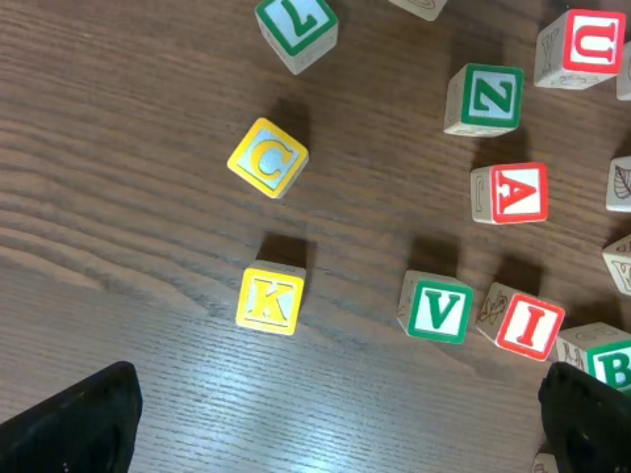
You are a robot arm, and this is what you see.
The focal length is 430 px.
Along the viewing direction, how far away is the spot at [492, 276]?
The depth is 0.24 m.
whats closer to the camera the spot at [597, 34] or the spot at [93, 108]
Should be the spot at [597, 34].
Report the depth value at the spot at [351, 279].
That's 0.24 m.
I want to know how far the spot at [93, 108] is from the spot at [492, 276].
Somewhere around 0.24 m.
